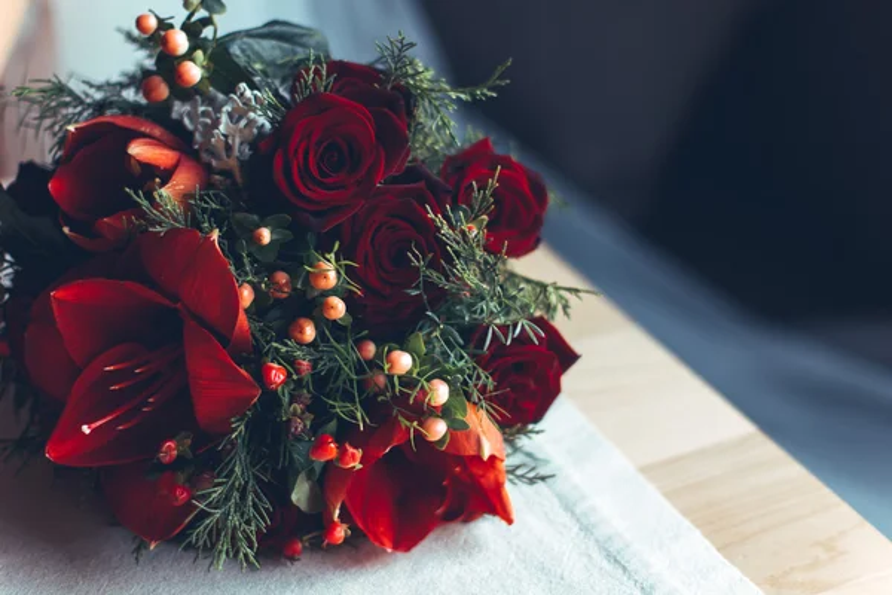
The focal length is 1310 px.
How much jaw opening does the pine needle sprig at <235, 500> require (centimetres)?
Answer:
4.1cm
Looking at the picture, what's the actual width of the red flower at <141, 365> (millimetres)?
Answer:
152mm
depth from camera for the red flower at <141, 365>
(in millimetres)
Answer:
691mm
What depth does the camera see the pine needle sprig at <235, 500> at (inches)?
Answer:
27.5in
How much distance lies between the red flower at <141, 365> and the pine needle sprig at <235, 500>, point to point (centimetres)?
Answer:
8.8cm
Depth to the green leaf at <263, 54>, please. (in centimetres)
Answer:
79.1cm
